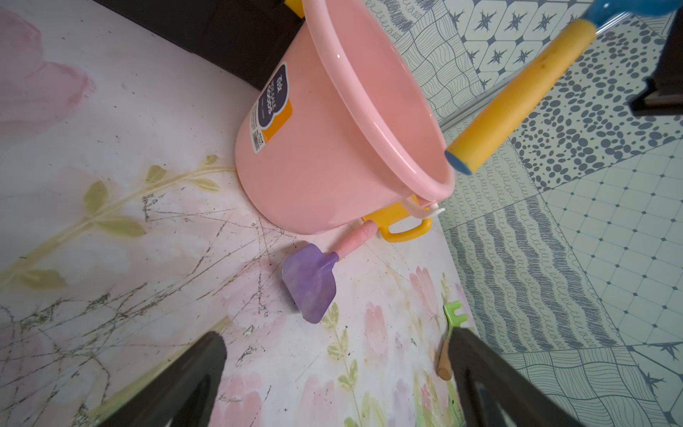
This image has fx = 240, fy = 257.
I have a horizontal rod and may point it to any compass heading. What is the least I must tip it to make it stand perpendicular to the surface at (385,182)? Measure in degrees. 11
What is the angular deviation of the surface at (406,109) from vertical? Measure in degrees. 9
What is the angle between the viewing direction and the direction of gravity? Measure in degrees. 54
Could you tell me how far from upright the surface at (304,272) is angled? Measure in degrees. 73
